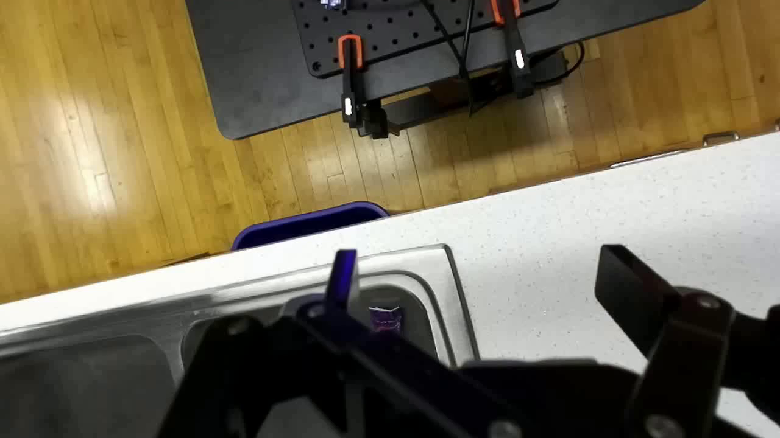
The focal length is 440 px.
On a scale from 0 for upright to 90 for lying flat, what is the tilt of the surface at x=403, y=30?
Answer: 88°
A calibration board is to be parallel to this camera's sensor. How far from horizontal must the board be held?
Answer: 14°
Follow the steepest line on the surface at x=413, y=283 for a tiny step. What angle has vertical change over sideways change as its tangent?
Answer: 16°
